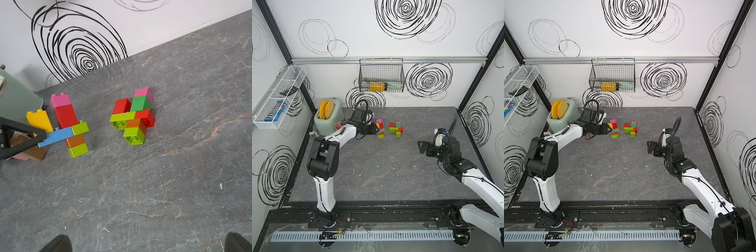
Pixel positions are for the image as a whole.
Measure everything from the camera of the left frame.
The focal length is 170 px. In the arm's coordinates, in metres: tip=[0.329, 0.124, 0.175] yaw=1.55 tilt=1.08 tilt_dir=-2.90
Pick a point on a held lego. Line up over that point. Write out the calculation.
Held lego: at (69, 123)
Going straight down, the gripper lands at: (201, 251)
Gap right in the picture ≈ -0.206 m
Gap up in the picture ≈ 0.203 m
Picture right, in the arm's axes = (cos(yaw), sin(yaw)) = (cos(1.55), sin(1.55)) = (0.021, 1.000)
Picture up, in the arm's axes = (-sin(yaw), cos(yaw)) = (-1.000, 0.021)
Move = gap right · picture right + gap up · picture up = -0.206 · (0.021, 1.000) + 0.203 · (-1.000, 0.021) = (-0.207, -0.202) m
Goal = tip + move = (0.329, 0.124) + (-0.207, -0.202) = (0.122, -0.078) m
Length of the move = √((-0.207)² + (-0.202)²) = 0.289 m
Lined up already (within 0.02 m)? 0.289 ≥ 0.02, so no
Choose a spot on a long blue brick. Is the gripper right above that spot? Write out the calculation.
Long blue brick: at (56, 136)
Going straight down, the gripper lands at: (201, 251)
Gap right in the picture ≈ -0.224 m
Gap up in the picture ≈ 0.175 m
Picture right, in the arm's axes = (cos(yaw), sin(yaw)) = (cos(1.55), sin(1.55)) = (0.021, 1.000)
Picture up, in the arm's axes = (-sin(yaw), cos(yaw)) = (-1.000, 0.021)
Move = gap right · picture right + gap up · picture up = -0.224 · (0.021, 1.000) + 0.175 · (-1.000, 0.021) = (-0.180, -0.220) m
Goal = tip + move = (0.329, 0.124) + (-0.180, -0.220) = (0.149, -0.096) m
Length of the move = √((-0.180)² + (-0.220)²) = 0.284 m
Lined up (within 0.02 m)? 0.284 ≥ 0.02, so no
